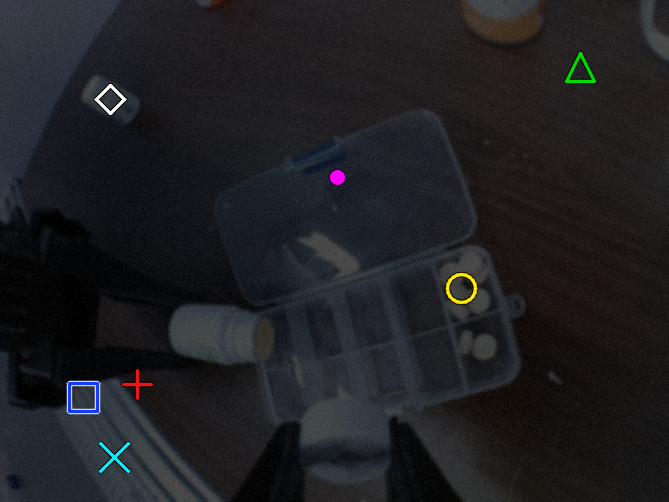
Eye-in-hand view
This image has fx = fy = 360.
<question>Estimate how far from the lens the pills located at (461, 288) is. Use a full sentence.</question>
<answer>By my estimate, the pills located at (461, 288) are 159 mm from the camera.</answer>
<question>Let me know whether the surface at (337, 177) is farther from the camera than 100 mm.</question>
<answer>yep</answer>
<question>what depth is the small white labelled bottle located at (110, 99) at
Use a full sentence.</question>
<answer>The camera sees the small white labelled bottle located at (110, 99) at a depth of 270 mm.</answer>
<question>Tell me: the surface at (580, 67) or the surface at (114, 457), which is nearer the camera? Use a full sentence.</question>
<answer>Weighing the surface at (580, 67) against the surface at (114, 457) for camera distance, the nearer is the surface at (580, 67).</answer>
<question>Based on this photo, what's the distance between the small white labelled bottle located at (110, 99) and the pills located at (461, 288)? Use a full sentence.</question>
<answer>The small white labelled bottle located at (110, 99) and the pills located at (461, 288) sit about 339 mm from each other.</answer>
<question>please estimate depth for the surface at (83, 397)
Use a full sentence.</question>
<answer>The estimated depth of the surface at (83, 397) from the camera is 260 mm.</answer>
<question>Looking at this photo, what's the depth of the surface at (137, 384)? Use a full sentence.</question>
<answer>In camera coordinates, the surface at (137, 384) has a depth of 234 mm.</answer>
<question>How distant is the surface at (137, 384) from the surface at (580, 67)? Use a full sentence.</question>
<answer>The real-world distance between the surface at (580, 67) and the surface at (137, 384) is approximately 378 mm.</answer>
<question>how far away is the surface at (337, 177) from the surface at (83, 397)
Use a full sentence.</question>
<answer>The distance from the surface at (83, 397) to the surface at (337, 177) is 314 mm.</answer>
